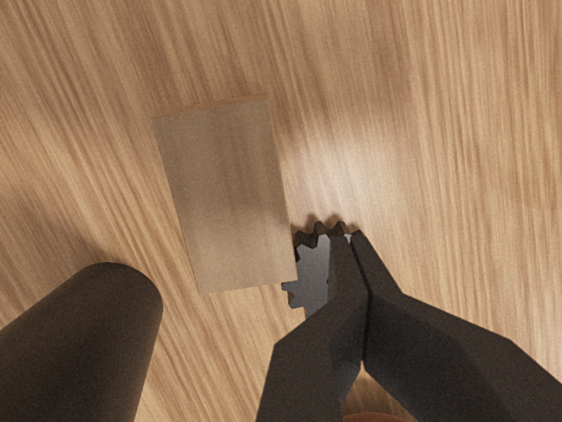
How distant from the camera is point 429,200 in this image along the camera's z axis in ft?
0.632

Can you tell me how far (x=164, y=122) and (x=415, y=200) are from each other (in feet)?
0.431

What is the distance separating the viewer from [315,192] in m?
0.189

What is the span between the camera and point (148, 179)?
0.184 m

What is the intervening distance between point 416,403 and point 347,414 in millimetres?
190

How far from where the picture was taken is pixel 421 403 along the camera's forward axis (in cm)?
7.7

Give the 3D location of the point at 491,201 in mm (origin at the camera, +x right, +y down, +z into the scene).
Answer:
(111, -5, 194)

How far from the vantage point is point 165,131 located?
0.126m

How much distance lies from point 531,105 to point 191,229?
6.68 inches

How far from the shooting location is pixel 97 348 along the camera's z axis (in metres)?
0.139

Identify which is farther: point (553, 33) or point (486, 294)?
point (486, 294)

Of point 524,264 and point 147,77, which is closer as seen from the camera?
point 147,77

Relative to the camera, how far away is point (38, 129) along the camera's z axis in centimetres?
17.4

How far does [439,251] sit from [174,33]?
0.568 feet

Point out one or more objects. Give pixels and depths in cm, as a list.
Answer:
- block [228, 192]: 13.4 cm
- cup [82, 349]: 13.4 cm

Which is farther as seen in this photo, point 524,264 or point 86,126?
point 524,264

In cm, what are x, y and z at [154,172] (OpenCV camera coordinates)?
(-6.3, -1.9, 18.3)

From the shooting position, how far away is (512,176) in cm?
18.9
